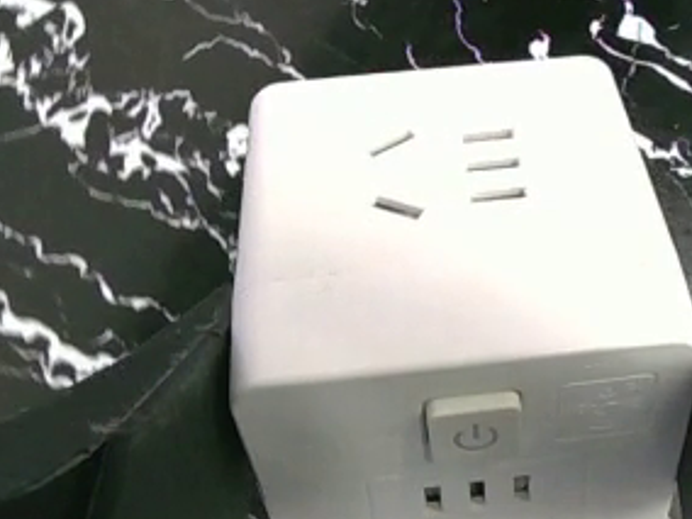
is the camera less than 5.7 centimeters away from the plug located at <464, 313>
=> No.
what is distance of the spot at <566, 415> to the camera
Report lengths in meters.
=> The depth is 0.119 meters.
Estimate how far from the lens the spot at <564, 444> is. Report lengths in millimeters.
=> The camera is 123 millimeters from the spot at <564, 444>.
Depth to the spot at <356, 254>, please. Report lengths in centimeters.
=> That's 12.6 centimeters.
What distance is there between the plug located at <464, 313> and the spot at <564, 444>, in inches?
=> Looks like 0.9 inches.
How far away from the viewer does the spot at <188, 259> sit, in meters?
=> That's 0.468 meters.
